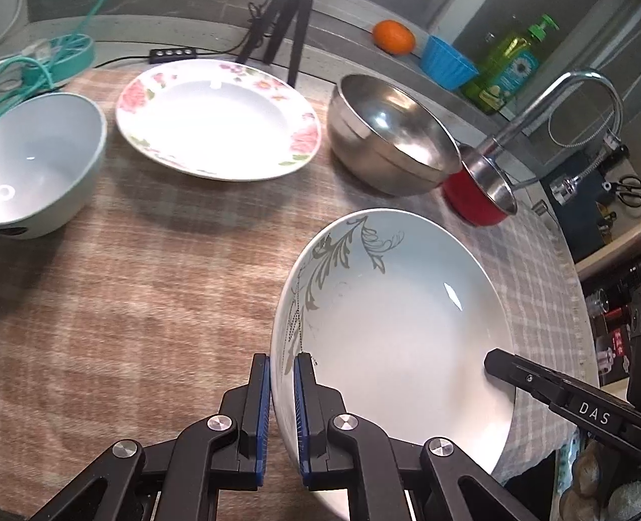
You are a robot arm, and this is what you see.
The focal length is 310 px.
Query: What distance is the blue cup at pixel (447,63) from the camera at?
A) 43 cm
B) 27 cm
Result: A
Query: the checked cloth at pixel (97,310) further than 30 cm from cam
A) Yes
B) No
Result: B
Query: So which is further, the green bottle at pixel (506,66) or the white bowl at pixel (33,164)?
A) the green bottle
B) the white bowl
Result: A
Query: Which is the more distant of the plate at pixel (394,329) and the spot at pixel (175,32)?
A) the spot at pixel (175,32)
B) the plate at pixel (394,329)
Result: A
